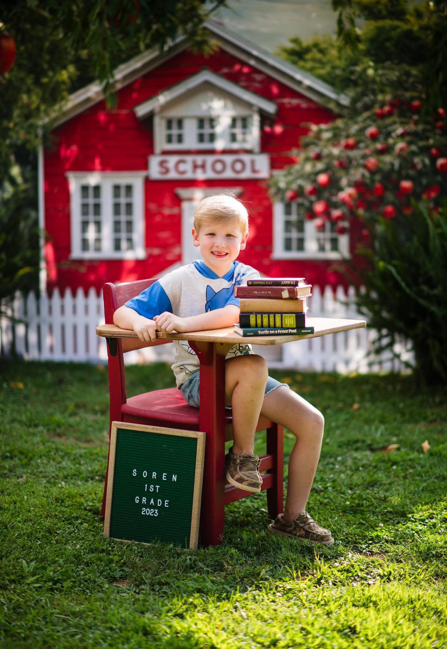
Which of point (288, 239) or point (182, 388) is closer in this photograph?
point (182, 388)

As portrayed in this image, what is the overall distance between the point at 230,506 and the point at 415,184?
6.79 meters

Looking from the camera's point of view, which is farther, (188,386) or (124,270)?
(124,270)

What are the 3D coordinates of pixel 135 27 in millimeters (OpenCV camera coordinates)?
(-872, -2934, 6355)

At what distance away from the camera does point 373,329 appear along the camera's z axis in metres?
8.17

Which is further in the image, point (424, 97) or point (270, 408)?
point (424, 97)

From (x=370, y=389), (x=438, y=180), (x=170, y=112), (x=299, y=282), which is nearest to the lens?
(x=299, y=282)

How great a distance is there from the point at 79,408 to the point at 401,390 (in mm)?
3571

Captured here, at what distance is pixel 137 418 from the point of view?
3312mm

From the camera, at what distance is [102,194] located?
11.5 metres

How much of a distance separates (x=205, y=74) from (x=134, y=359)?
490 cm

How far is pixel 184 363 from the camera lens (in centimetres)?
332

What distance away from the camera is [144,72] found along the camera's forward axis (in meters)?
11.1

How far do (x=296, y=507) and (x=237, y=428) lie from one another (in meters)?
0.64

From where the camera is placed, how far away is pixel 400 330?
6934mm

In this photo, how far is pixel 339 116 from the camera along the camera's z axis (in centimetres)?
1080

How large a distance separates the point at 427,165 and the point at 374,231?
1832mm

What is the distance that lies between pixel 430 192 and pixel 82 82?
6.95 metres

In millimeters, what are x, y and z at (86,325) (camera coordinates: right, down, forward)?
(-2115, 22, 9930)

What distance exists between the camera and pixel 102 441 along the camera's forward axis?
5.34 metres

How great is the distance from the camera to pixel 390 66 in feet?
30.1

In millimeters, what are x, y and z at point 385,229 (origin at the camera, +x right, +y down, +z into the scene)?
(1763, -1039, 7027)

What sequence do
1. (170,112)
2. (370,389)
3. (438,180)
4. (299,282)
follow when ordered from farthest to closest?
(170,112), (438,180), (370,389), (299,282)
